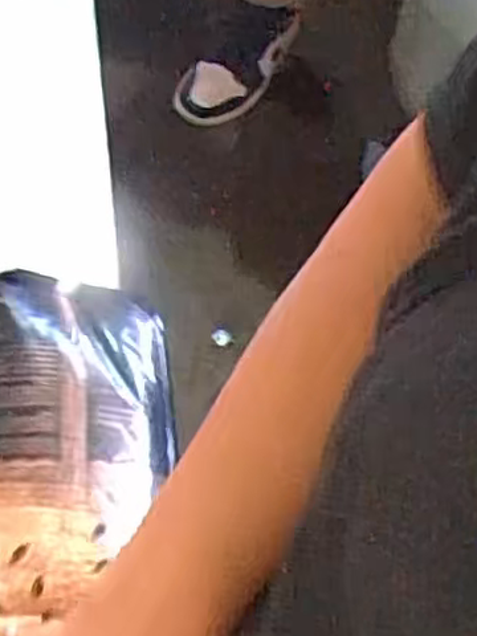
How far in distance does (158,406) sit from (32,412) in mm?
69

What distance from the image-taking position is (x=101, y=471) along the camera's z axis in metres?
0.420

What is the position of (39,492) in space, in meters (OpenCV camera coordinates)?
(-0.094, 0.083, 0.408)

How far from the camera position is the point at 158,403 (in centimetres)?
46.2

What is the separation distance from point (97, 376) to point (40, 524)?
8.4cm

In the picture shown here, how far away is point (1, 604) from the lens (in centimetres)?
38.0

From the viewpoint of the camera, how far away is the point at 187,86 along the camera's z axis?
119.9cm

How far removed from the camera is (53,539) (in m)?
0.406

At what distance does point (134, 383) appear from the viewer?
18.21 inches

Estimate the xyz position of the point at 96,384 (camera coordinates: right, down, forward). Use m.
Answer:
(-0.074, 0.035, 0.450)

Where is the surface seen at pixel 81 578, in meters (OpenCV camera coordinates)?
(-0.073, 0.122, 0.403)

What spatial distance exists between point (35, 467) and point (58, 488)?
0.016 metres

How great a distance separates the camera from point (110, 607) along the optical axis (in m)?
0.346

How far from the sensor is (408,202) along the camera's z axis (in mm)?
298

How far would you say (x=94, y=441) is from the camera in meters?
0.428
